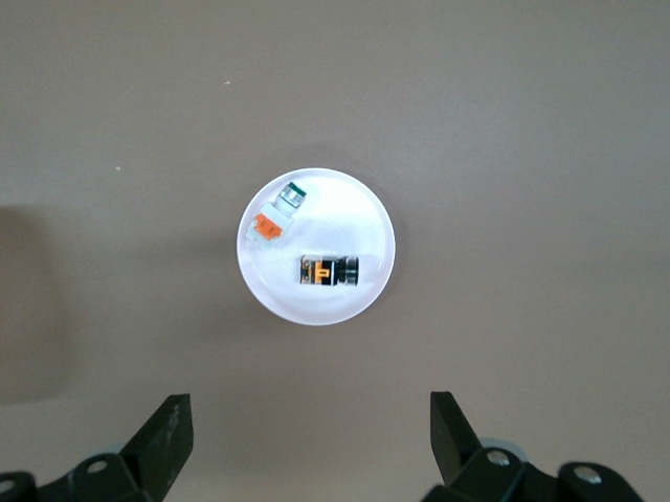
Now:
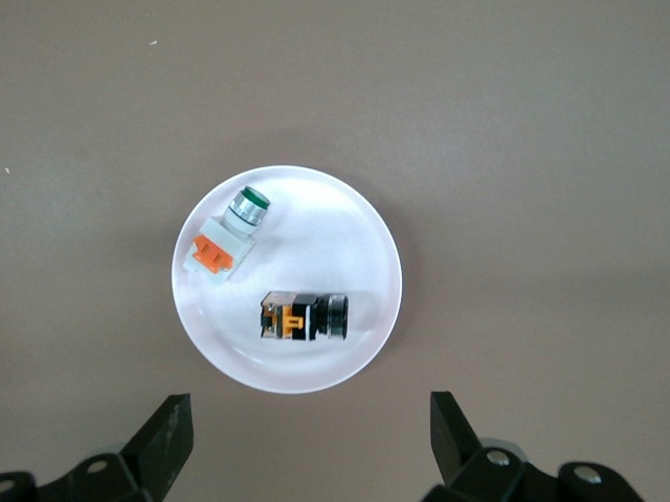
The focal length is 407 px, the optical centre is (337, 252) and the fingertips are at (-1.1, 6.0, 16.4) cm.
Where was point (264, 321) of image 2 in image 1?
[302, 272]
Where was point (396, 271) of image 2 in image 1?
[390, 240]
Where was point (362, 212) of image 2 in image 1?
[368, 199]
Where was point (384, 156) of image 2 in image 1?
[383, 162]
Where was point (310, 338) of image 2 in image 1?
[333, 284]
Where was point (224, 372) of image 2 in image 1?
[270, 310]
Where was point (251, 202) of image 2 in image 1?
[295, 191]
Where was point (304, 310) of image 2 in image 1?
[330, 264]
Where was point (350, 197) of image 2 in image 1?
[360, 189]
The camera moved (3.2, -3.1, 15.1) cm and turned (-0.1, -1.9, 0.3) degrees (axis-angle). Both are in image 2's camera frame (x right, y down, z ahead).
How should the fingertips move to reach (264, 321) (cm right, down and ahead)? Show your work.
Match in image 1: (302, 272)
Lens distortion: small
With the camera's turn undone = (302, 272) rotated by (0.1, 1.9, -0.3) degrees = (316, 271)
Shift in x = 316 - 264 = 52 px
Pixels from centre = 316 - 337 = -21 px
Depth = (focal length * move right - pixels from centre * move ahead) / shift = (407 * 3.2 - (-21) * 15.1) / 52 = (1302.4 - (-317.1)) / 52 = 1619.5 / 52 = 31.1 cm
Right of the camera = (x - centre x) * depth / focal length = (264 - 337) * 31.1 / 407 = -5.6 cm
Down from the camera = (y - centre y) * depth / focal length = (321 - 252) * 31.1 / 407 = 5.3 cm
From the fingertips = (right, down, depth) - fingertips = (-5.6, 5.3, 31.1) - (-1.1, 6.0, 16.4) = (-4.5, -0.7, 14.7) cm
Between the fingers? no
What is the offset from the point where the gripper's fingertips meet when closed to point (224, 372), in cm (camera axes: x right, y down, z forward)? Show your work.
Match in image 1: (270, 310)
Lens distortion: small
With the camera's turn undone = (270, 310) rotated by (0.1, 1.9, -0.3) degrees = (284, 309)
Shift in y = 309 - 372 = -63 px
Pixels from centre = 309 - 252 = 57 px
Depth = (focal length * move down - pixels from centre * move ahead) / shift = (407 * (-3.1) - 57 * 15.1) / (-63) = (-1261.7 - 860.7) / (-63) = -2122.4 / (-63) = 33.7 cm
Right of the camera = (x - centre x) * depth / focal length = (224 - 337) * 33.7 / 407 = -9.4 cm
Down from the camera = (y - centre y) * depth / focal length = (372 - 252) * 33.7 / 407 = 9.9 cm
From the fingertips = (right, down, depth) - fingertips = (-9.4, 9.9, 33.7) - (-1.1, 6.0, 16.4) = (-8.3, 3.9, 17.3) cm
Between the fingers? no
